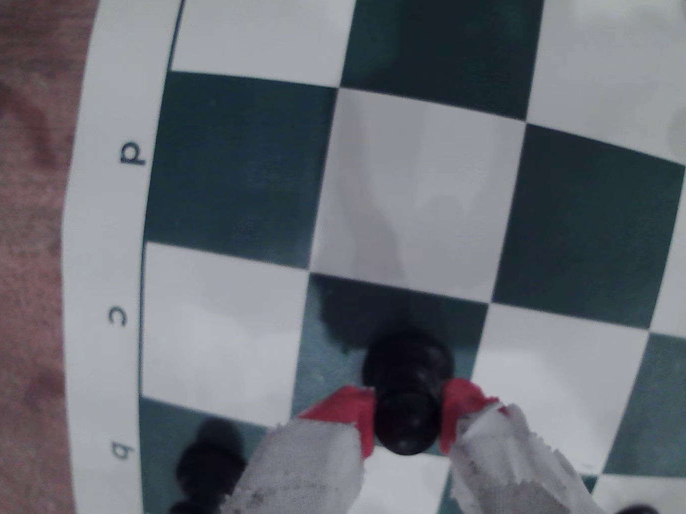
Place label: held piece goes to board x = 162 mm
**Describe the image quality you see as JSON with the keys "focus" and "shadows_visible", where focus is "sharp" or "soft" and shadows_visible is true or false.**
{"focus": "soft", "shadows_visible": true}

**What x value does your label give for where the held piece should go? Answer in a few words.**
162 mm

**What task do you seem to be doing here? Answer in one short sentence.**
I seem to be moving a chess piece on a board.

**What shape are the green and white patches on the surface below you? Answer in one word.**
Square

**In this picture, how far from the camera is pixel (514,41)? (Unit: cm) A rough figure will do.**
11 cm

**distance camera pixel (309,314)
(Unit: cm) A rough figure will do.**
13 cm

